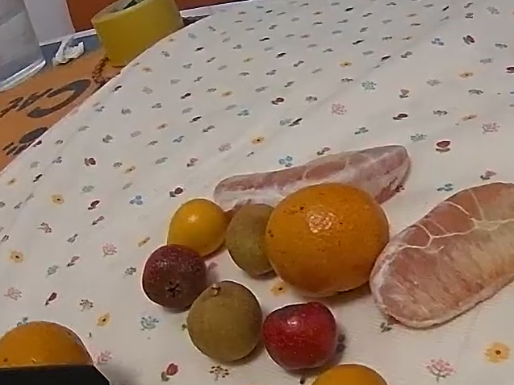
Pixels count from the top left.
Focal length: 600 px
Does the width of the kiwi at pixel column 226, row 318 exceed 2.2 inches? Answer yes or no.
No.
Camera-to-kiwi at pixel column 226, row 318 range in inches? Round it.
I'd say 8 inches.
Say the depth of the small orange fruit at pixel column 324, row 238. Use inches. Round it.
8 inches.
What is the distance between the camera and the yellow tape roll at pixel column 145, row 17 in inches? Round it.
Somewhere near 19 inches.
